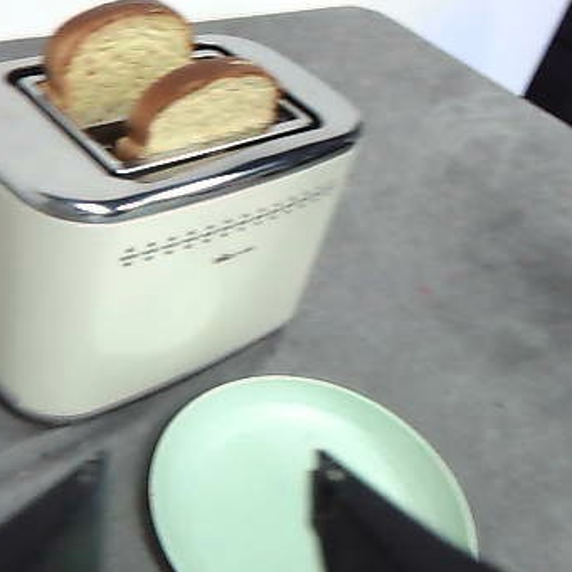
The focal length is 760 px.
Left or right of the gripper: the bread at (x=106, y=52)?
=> Left
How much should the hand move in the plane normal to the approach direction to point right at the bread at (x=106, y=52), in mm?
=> Left: 60 mm, up: 63 mm
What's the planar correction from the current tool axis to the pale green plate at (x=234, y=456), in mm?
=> Right: 15 mm, down: 183 mm
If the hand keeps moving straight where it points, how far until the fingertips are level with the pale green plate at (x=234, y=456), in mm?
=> Around 318 mm
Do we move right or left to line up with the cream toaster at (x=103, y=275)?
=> Left
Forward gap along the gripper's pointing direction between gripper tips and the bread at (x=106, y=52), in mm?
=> Around 350 mm
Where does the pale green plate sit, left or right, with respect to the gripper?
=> Right
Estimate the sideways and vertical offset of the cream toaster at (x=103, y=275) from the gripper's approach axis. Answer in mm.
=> Left: 56 mm, down: 45 mm
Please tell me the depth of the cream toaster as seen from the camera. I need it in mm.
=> Around 398 mm
